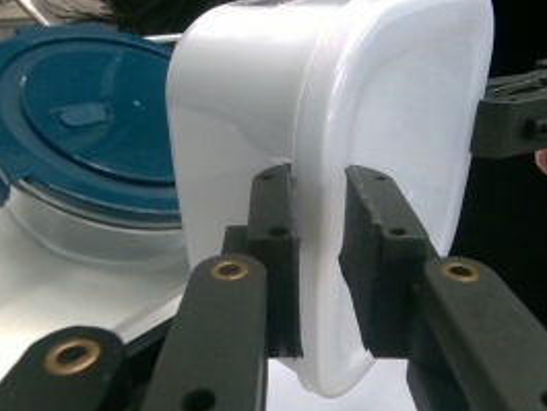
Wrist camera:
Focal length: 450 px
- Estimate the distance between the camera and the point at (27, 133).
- 20.7 cm
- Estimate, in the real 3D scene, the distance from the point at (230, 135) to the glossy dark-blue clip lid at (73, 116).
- 12.9 cm
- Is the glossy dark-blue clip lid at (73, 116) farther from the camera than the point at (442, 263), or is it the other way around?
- the glossy dark-blue clip lid at (73, 116)
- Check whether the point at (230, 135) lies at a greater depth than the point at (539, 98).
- no
